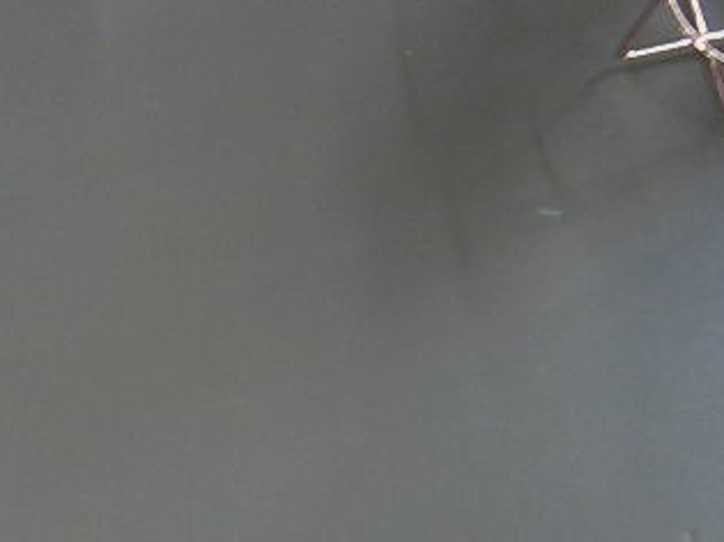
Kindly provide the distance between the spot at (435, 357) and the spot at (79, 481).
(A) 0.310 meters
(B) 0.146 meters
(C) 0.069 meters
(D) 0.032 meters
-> B
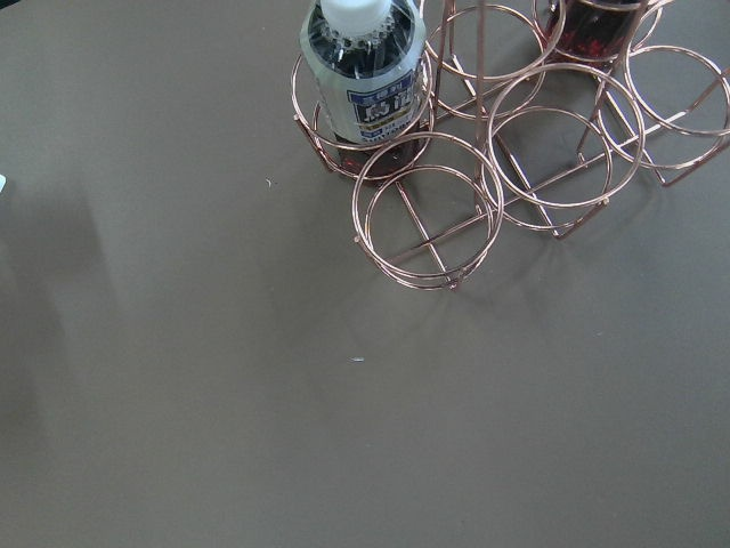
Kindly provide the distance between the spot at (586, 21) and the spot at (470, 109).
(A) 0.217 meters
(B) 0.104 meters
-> B
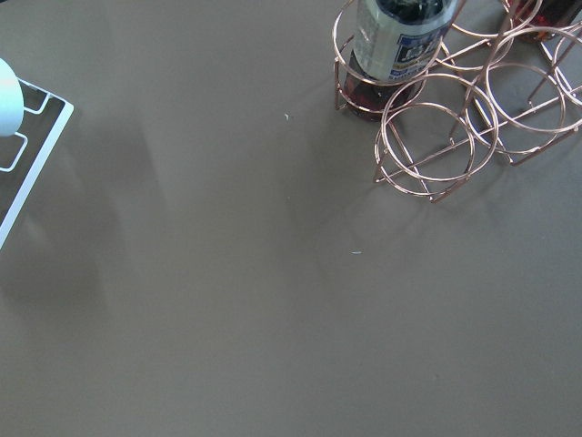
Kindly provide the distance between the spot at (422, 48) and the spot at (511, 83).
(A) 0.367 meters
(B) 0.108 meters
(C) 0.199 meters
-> C
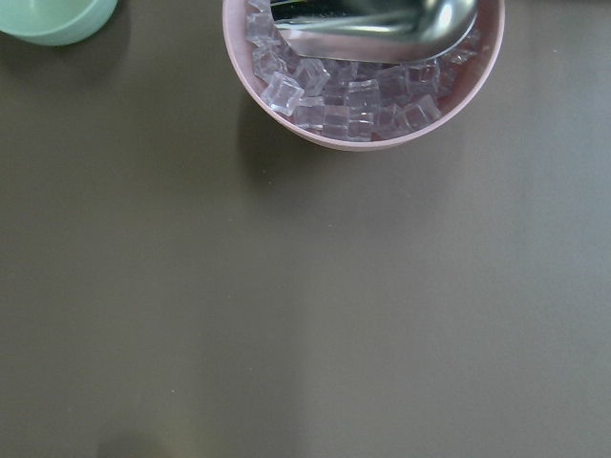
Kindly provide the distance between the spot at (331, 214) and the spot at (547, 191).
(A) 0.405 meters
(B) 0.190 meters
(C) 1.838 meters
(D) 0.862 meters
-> B
